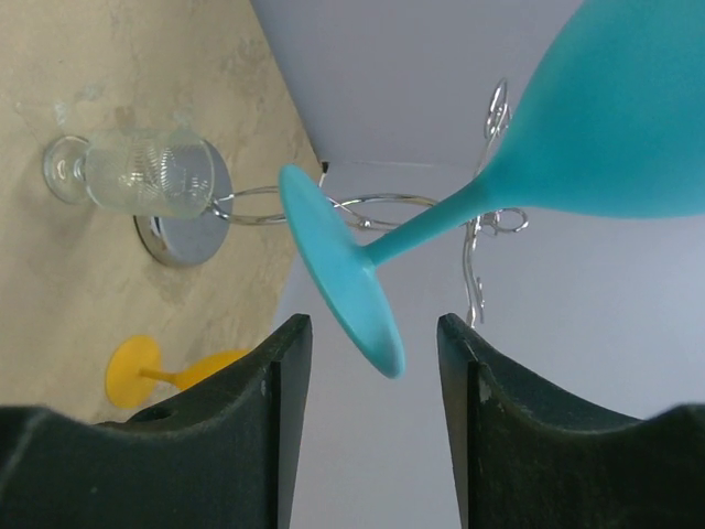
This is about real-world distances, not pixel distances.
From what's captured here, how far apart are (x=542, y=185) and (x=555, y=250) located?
2.233ft

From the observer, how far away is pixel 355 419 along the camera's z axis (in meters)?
0.696

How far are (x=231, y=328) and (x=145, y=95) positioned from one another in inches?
12.50

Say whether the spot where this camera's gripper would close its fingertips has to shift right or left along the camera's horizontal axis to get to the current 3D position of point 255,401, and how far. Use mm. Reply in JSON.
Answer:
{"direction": "left", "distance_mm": 24}

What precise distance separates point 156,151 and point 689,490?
0.392m

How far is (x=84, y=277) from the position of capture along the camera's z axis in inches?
17.04

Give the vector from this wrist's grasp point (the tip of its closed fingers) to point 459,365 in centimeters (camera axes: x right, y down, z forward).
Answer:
(1.7, 0.5, -4.5)

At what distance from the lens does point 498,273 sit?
2.496ft

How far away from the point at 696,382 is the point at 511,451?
717 millimetres

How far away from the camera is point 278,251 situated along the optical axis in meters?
0.777

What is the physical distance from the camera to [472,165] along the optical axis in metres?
0.868

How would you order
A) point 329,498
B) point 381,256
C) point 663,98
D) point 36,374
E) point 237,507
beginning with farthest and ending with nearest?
point 329,498
point 36,374
point 381,256
point 663,98
point 237,507

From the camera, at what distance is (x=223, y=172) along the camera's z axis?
1.897 ft

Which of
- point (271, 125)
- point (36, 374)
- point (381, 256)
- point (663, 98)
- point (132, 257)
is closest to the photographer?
point (663, 98)

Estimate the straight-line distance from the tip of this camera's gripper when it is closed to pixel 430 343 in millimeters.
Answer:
598

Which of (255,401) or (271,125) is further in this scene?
(271,125)

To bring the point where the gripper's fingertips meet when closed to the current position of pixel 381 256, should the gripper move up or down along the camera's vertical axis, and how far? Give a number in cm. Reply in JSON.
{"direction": "up", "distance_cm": 2.0}

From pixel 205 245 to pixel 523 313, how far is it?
46.9 centimetres

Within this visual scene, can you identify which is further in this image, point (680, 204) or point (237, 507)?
point (680, 204)

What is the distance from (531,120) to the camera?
13.2 centimetres

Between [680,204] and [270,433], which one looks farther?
[680,204]

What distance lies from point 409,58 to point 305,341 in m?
0.667

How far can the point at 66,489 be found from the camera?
0.038m

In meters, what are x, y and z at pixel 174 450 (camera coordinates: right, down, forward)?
(-0.019, 0.019, 0.051)

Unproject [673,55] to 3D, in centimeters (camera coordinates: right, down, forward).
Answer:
(7.6, -4.9, 10.8)

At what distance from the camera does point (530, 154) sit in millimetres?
133

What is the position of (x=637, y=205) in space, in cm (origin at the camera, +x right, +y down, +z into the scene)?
(8.0, -1.7, 12.9)
